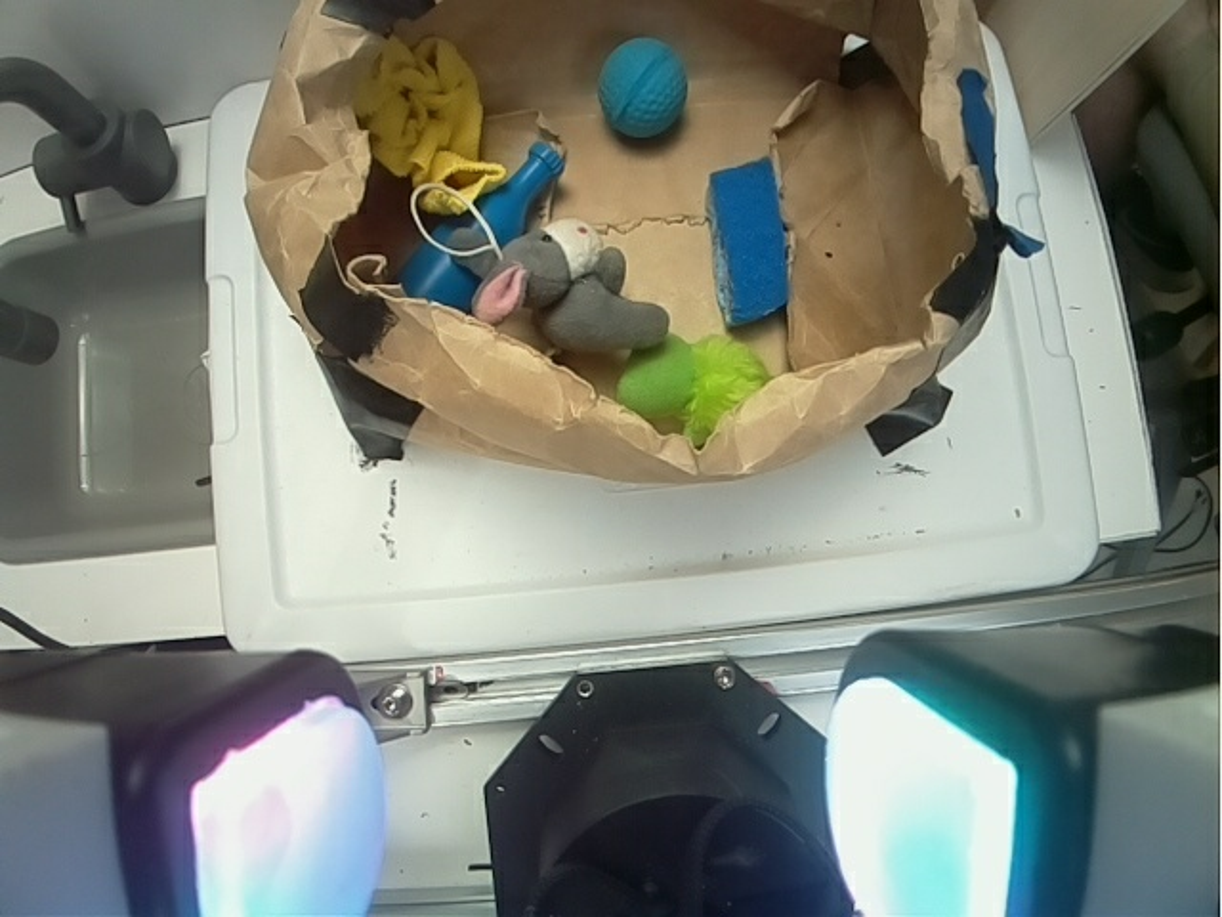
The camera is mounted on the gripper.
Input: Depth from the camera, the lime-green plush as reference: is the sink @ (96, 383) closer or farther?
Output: farther
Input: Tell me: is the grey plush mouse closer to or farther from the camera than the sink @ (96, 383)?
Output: closer
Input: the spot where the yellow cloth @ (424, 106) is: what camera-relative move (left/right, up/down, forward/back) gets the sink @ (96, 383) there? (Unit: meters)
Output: right by 0.236, up by 0.097 and back by 0.118
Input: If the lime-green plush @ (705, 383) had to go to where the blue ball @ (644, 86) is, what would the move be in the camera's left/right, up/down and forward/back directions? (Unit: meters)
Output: left by 0.022, up by 0.128 and forward by 0.013
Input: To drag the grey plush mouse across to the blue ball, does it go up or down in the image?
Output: up
